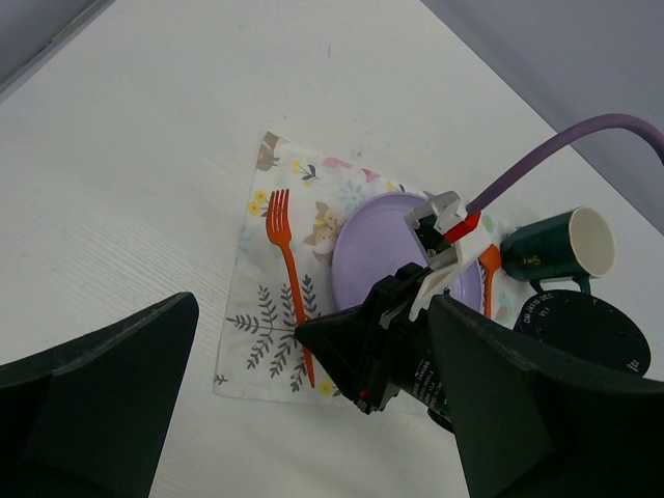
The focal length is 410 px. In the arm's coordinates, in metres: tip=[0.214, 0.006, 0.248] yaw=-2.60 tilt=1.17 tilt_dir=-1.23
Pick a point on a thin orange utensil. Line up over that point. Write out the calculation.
Thin orange utensil: at (277, 227)
Where the gripper would land: (206, 331)
Error right in the image: about 0.061 m
Error up in the image: about 0.105 m
Image right, in the arm's axes = (cos(yaw), sin(yaw)) = (cos(-2.60), sin(-2.60)) = (-0.857, -0.516)
Image up, in the arm's axes = (-sin(yaw), cos(yaw)) = (0.516, -0.857)
Move = error right * image right + error up * image up = 0.061 * (-0.857, -0.516) + 0.105 * (0.516, -0.857) = (0.002, -0.121) m
Target = tip + move = (0.214, 0.006) + (0.002, -0.121) = (0.216, -0.115) m
Length of the move = sqrt(0.002^2 + (-0.121)^2) = 0.121 m
Lined up already (within 0.02 m)? 0.121 >= 0.02, so no
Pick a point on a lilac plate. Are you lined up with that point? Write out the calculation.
Lilac plate: at (377, 244)
Where the gripper would land: (206, 331)
Error right in the image: about 0.176 m
Error up in the image: about 0.101 m
Image right, in the arm's axes = (cos(yaw), sin(yaw)) = (cos(-2.60), sin(-2.60)) = (-0.857, -0.516)
Image up, in the arm's axes = (-sin(yaw), cos(yaw)) = (0.516, -0.857)
Move = error right * image right + error up * image up = 0.176 * (-0.857, -0.516) + 0.101 * (0.516, -0.857) = (-0.099, -0.177) m
Target = tip + move = (0.214, 0.006) + (-0.099, -0.177) = (0.115, -0.171) m
Length of the move = sqrt((-0.099)^2 + (-0.177)^2) = 0.203 m
Lined up (within 0.02 m)? 0.203 >= 0.02, so no
